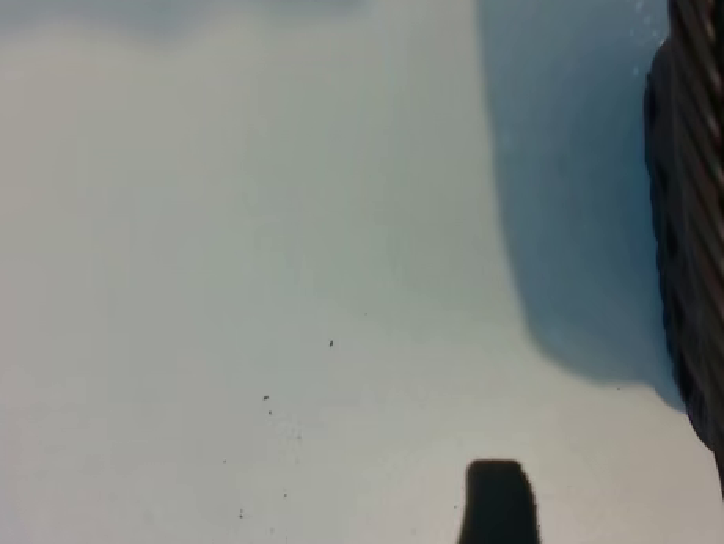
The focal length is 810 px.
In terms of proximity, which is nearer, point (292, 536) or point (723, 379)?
point (723, 379)

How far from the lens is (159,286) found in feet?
0.89

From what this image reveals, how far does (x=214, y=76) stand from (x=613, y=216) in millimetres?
146

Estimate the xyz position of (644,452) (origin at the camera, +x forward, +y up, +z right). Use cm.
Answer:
(29.4, -6.5, 10.2)

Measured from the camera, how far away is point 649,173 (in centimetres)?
28.3

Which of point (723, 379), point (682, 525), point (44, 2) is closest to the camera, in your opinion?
point (723, 379)

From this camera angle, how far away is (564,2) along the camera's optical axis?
0.28m

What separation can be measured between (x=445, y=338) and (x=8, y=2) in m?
0.18

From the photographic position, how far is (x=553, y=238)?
0.932ft

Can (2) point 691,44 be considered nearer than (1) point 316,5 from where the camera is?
Yes

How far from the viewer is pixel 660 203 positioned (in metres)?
0.27

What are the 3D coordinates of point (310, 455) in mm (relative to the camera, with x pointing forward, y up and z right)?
(280, -62, -18)

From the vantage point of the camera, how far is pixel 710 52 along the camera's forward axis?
195 millimetres

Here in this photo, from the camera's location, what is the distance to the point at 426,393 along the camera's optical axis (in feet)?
0.93

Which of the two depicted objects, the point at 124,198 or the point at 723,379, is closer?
the point at 723,379

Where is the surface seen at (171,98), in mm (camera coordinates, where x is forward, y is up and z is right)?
(265, 57, -62)

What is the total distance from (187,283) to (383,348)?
0.07 metres

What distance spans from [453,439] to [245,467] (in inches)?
2.82

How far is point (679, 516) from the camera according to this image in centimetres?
29.8

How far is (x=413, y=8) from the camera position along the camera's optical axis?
10.69 inches

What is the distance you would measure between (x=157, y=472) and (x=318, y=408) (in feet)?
0.18

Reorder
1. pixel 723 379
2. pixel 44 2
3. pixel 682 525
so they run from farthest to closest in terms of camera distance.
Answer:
pixel 682 525 → pixel 44 2 → pixel 723 379
